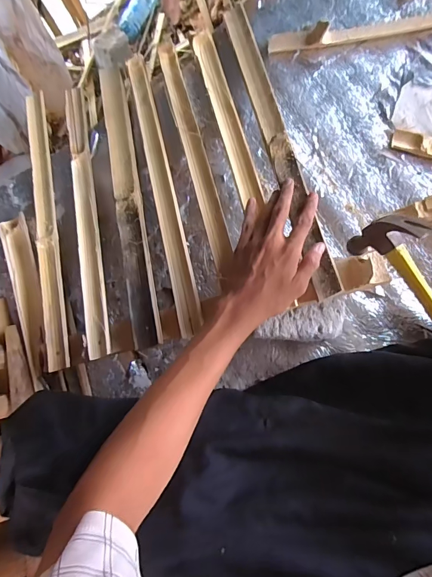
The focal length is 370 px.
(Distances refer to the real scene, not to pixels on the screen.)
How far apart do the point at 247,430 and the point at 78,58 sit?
4.460 ft

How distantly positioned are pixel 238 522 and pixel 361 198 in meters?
0.48

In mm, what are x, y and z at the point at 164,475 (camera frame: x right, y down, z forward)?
(-54, 197, 389)

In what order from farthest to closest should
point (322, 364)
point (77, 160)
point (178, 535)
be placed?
point (77, 160) → point (322, 364) → point (178, 535)

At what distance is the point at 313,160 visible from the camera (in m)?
0.60

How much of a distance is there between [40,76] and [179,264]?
2.890 feet

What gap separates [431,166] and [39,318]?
26.24 inches

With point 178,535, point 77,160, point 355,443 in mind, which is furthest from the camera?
point 77,160

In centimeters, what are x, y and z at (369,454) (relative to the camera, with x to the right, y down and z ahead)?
(17.3, 18.7, 41.8)

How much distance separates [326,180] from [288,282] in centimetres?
22.7

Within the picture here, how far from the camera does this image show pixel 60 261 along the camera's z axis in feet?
2.00

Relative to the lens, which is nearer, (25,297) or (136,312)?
(136,312)

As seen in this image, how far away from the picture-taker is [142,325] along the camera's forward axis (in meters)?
0.53

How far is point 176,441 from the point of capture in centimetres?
39.8

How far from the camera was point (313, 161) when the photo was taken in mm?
596

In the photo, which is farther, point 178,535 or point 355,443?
point 355,443

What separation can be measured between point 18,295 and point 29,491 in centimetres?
33.4

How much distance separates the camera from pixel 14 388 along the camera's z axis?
1.912ft

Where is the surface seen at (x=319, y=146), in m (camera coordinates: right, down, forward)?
(0.167, -0.228, 0.595)

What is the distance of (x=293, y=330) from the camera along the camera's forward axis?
0.51 meters

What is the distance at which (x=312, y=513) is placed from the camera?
397mm

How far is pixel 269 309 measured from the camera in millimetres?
453
